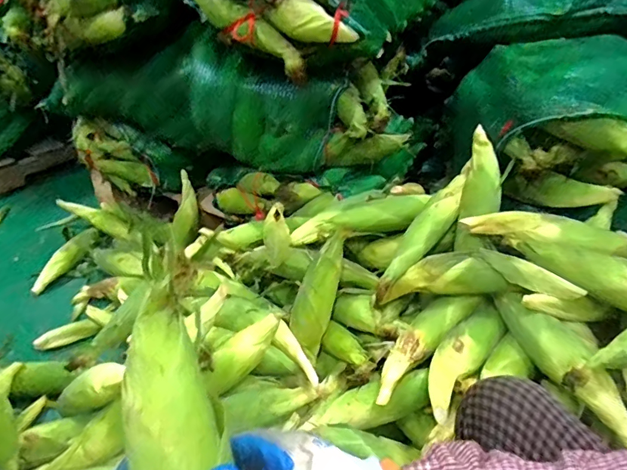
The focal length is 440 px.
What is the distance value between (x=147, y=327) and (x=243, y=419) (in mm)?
553

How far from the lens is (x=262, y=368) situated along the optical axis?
0.87 metres

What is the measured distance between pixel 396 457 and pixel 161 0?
109.8 centimetres

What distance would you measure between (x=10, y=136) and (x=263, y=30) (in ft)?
4.56

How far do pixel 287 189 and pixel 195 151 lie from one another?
410mm

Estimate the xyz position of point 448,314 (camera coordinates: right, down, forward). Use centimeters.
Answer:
(25.5, 15.0, 83.3)

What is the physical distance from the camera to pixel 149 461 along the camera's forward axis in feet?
1.08

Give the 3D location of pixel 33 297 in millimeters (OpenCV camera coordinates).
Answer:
(-819, 183, 1290)

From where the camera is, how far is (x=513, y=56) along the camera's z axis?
101.0 centimetres

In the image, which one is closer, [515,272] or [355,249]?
[515,272]

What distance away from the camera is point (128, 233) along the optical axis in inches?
56.63

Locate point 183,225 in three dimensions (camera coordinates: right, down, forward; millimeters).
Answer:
(-415, -29, 1407)

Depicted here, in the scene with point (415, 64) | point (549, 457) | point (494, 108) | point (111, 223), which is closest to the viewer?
point (549, 457)

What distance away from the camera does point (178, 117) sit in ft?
4.10

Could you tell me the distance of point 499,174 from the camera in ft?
2.99

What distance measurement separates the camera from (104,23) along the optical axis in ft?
3.28

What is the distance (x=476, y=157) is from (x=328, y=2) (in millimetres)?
430

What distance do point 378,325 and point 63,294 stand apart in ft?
3.11

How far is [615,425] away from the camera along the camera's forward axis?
62.5 cm

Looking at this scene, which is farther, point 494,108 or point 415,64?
point 415,64

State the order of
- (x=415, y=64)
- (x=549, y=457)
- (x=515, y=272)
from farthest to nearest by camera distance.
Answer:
(x=415, y=64) > (x=515, y=272) > (x=549, y=457)

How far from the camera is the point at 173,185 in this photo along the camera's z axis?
1417 mm

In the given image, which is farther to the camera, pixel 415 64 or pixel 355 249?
pixel 415 64
